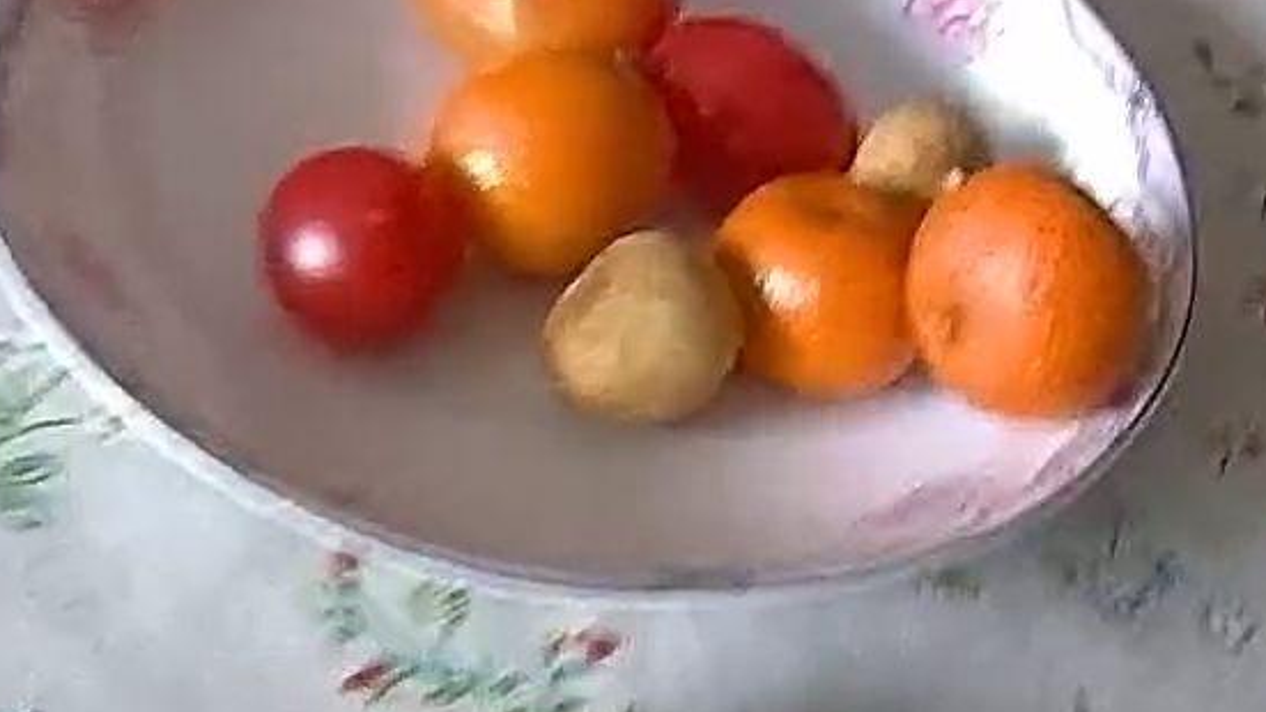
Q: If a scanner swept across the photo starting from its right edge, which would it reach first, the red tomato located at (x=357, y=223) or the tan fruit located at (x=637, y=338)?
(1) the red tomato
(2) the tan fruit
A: 2
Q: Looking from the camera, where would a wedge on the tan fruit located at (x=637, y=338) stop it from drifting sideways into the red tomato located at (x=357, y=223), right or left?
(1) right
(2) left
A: 2
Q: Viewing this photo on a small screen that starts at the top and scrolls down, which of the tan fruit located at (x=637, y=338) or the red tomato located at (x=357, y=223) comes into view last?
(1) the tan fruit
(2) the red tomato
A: 1
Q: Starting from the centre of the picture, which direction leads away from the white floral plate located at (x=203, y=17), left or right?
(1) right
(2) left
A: 1
